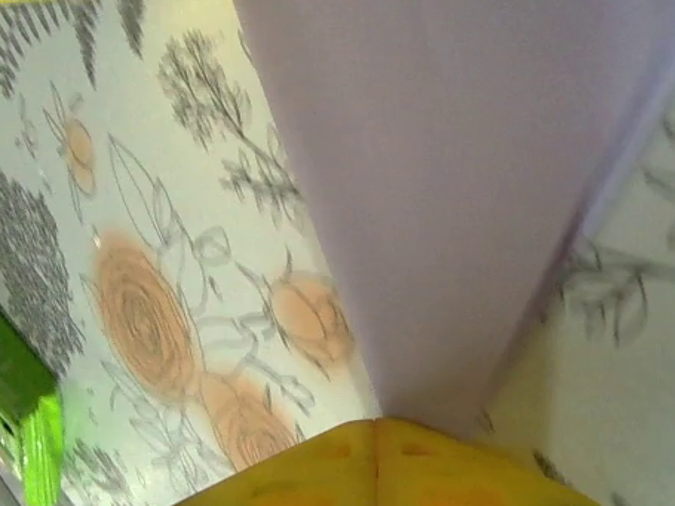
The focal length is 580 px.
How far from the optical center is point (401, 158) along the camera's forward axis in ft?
0.250

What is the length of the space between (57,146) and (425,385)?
10.7 cm

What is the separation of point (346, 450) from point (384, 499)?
0.58 inches

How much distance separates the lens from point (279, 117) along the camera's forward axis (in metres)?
0.089

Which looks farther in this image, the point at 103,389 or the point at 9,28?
the point at 103,389

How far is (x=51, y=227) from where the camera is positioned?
15.7cm

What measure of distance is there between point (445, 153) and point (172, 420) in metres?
0.104

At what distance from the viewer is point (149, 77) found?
10.8cm

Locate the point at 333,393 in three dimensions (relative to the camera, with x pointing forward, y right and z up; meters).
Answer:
(0.101, -0.001, -0.024)

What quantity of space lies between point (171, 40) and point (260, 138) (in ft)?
0.085

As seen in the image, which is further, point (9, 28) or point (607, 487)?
point (9, 28)

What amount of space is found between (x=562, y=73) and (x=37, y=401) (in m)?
0.177

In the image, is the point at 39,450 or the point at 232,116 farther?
the point at 39,450

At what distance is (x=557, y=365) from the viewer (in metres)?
0.070

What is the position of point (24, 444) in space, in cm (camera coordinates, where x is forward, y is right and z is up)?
(18.0, -9.4, -5.7)

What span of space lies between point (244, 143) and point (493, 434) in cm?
5.9

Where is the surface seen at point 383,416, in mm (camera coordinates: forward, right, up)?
(94, 7, -26)

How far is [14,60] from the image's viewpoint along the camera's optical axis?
0.142 metres

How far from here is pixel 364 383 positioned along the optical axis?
0.094m

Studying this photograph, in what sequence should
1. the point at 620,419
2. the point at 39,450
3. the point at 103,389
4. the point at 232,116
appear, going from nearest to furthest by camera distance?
the point at 620,419 → the point at 232,116 → the point at 103,389 → the point at 39,450

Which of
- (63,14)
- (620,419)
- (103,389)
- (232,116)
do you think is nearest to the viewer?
(620,419)

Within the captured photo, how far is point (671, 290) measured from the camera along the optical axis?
0.059 meters

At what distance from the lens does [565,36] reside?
0.058 meters
